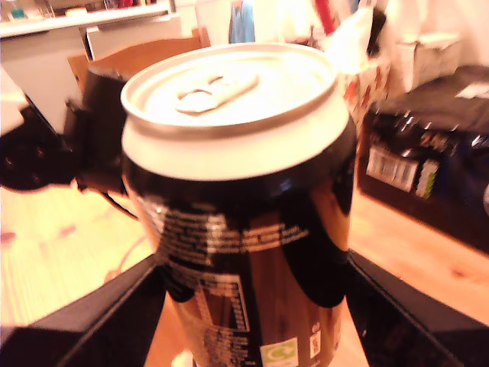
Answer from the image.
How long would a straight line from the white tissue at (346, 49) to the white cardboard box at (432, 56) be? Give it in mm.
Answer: 128mm.
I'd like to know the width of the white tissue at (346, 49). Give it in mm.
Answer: 62mm.
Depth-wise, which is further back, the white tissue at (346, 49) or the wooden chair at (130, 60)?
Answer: The wooden chair.
